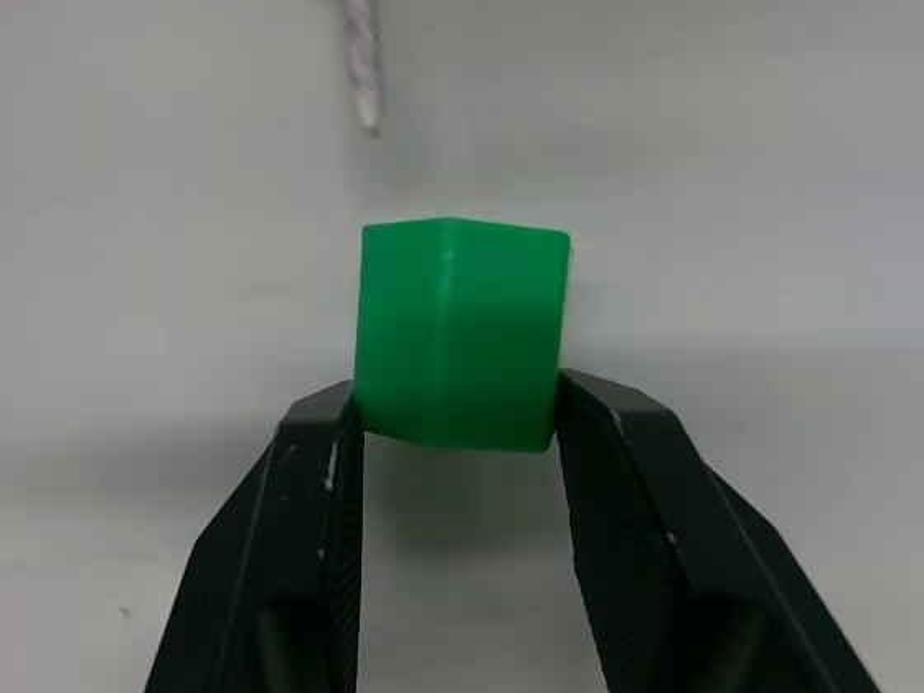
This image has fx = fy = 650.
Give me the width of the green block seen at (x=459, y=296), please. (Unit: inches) 1.1
